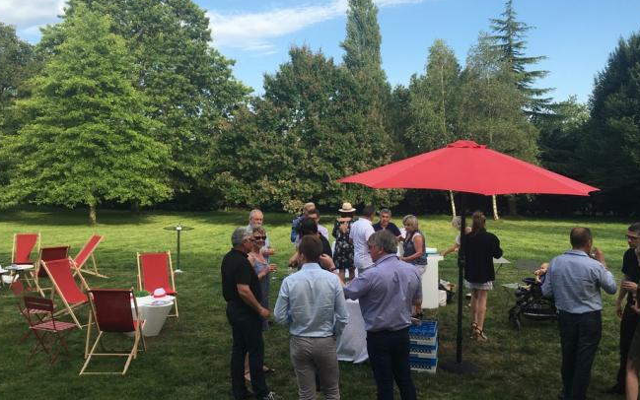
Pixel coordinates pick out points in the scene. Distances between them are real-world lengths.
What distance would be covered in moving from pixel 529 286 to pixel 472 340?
1.66m

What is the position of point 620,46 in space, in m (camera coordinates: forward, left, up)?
(32.85, -20.99, 10.70)

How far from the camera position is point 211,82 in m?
33.4

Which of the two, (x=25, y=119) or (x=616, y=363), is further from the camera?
(x=25, y=119)

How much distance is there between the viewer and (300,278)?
383cm

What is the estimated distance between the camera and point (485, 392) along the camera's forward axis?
522 centimetres

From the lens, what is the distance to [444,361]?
20.0 ft

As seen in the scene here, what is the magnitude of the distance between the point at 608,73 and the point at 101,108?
33354mm

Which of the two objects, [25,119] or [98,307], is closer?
[98,307]

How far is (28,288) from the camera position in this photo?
10.3 metres

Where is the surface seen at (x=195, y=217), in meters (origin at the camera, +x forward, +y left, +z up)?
(32.25, 8.35, -1.16)

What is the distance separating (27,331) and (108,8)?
96.8 ft

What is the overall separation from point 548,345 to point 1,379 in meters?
7.03

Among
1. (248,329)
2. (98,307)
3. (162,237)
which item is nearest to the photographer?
(248,329)

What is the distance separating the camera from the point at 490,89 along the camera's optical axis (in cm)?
2949

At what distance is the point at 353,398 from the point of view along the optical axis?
16.6 feet

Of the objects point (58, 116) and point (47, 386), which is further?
point (58, 116)

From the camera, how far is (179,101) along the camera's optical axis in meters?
31.9

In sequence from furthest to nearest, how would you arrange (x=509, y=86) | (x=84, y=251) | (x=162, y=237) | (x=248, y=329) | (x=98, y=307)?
(x=509, y=86)
(x=162, y=237)
(x=84, y=251)
(x=98, y=307)
(x=248, y=329)

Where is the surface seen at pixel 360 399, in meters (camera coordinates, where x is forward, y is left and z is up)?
(5.05, -0.43, -2.11)

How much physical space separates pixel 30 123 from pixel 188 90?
380 inches

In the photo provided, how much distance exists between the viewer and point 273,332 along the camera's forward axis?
23.9 ft

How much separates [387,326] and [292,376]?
7.49 feet
